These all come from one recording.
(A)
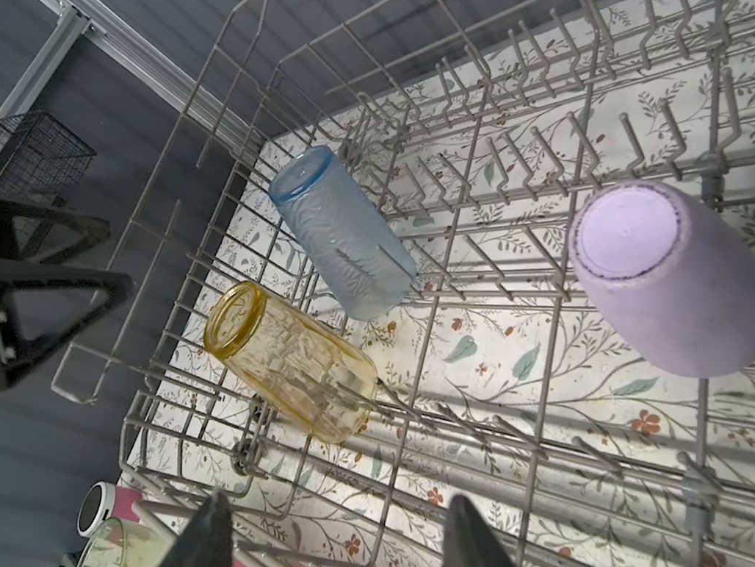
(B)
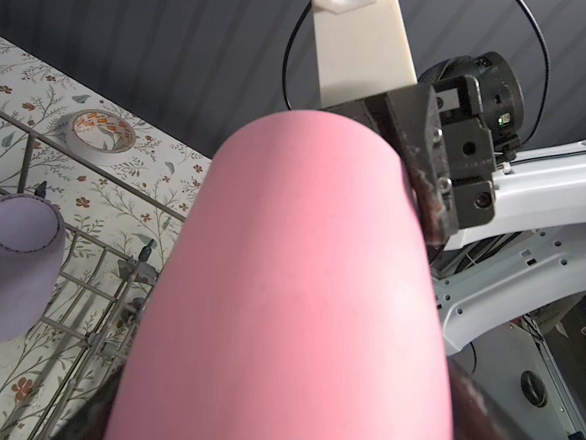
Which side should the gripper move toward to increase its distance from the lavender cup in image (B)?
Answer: right
